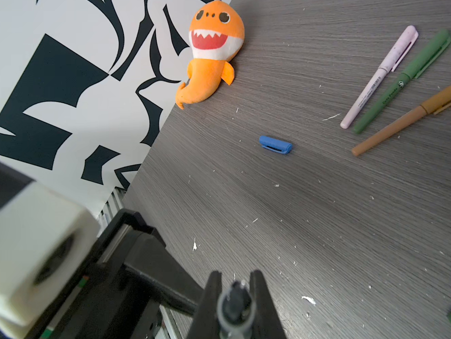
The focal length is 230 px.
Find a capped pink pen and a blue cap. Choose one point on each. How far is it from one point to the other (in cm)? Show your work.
Capped pink pen: at (378, 78), depth ≈ 28.3 cm
Blue cap: at (275, 145), depth ≈ 34.6 cm
Difference in the image plane ≈ 14.1 cm
Depth difference = 34.6 - 28.3 = 6.3 cm
Total distance = √(difference in the image plane² + depth difference²) = √(14.1² + 6.3²) = 15.4 cm
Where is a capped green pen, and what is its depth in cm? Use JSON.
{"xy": [399, 83], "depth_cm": 26.4}
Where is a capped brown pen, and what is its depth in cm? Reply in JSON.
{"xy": [417, 111], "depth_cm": 24.2}
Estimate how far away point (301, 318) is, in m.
0.252
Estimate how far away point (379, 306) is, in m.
0.215
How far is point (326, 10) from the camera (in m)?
0.392
